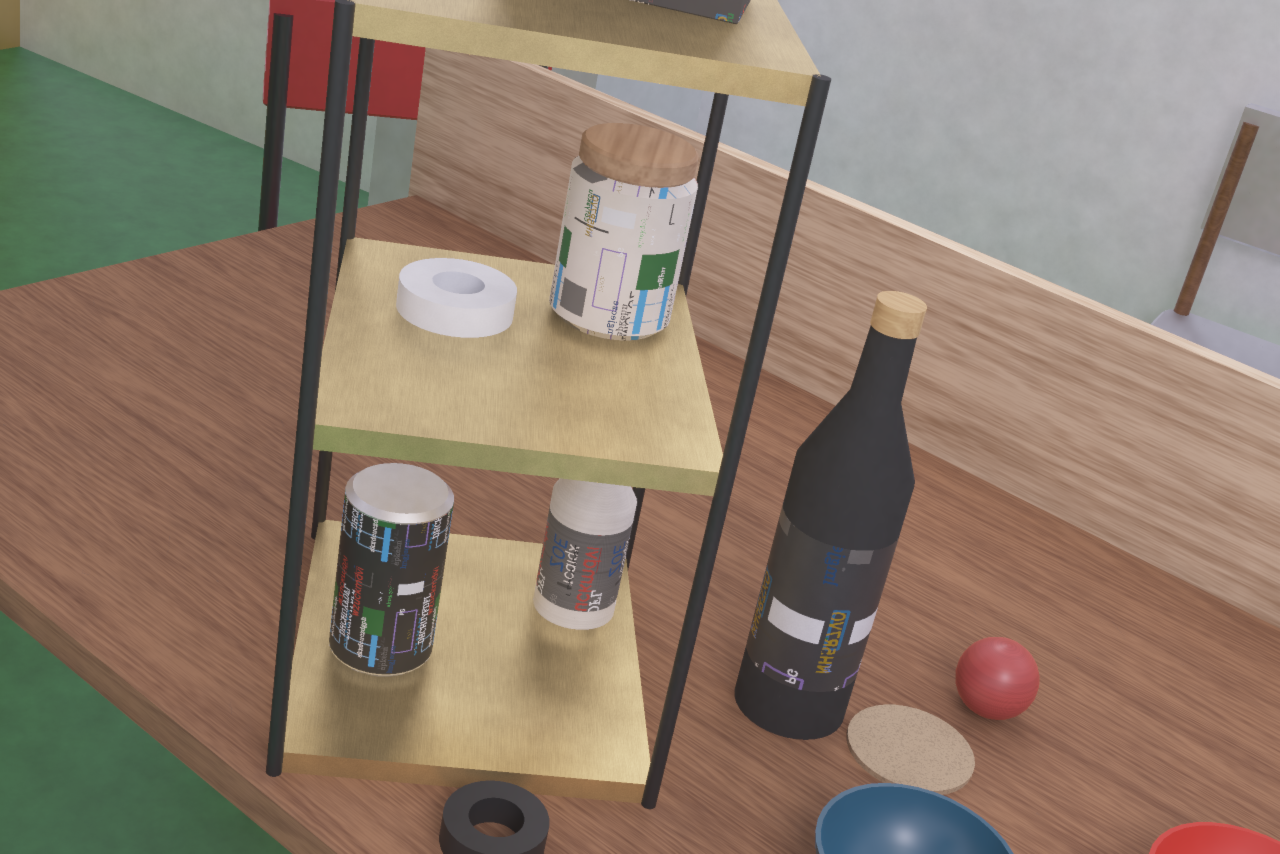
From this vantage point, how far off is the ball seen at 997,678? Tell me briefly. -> Roughly 107.9 cm from the viewpoint.
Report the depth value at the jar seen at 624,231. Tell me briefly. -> 94.4 cm, roughly.
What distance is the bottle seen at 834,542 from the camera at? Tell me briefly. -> 98.3 cm.
